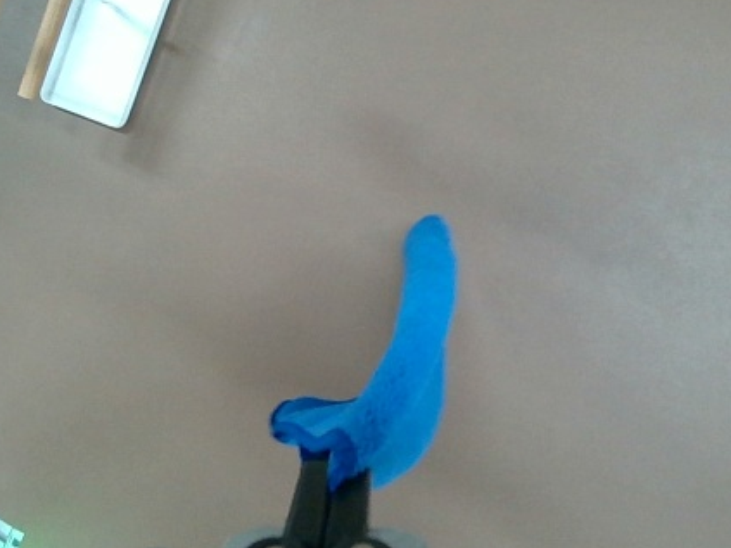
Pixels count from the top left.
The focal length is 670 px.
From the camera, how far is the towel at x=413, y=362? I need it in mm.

202 millimeters

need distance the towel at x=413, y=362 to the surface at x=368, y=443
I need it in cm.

4.4 centimeters

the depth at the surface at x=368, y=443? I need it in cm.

16.3 centimeters

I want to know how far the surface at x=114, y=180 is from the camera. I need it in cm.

68.2 centimeters

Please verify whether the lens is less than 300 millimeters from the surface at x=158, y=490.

no

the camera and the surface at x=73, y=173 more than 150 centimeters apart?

no

